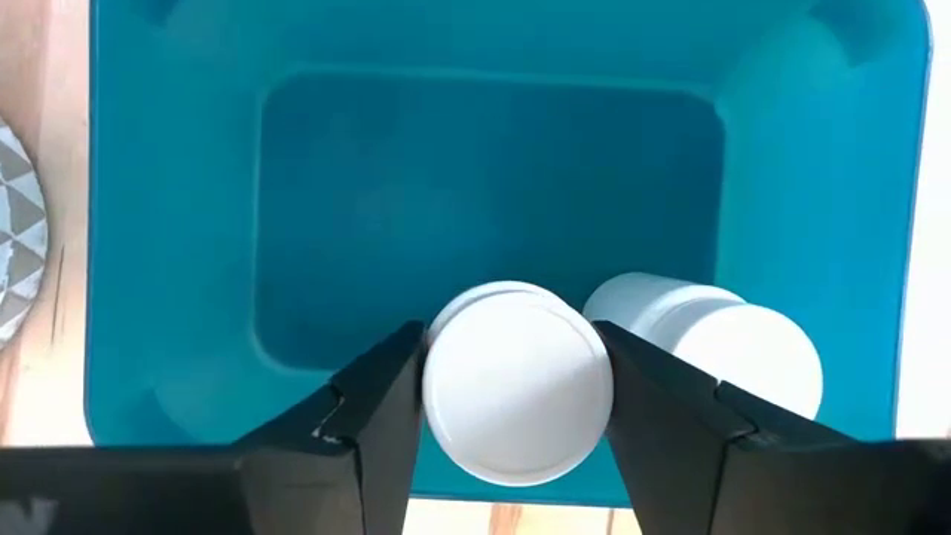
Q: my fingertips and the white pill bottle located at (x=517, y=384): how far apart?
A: approx 2.2 centimetres
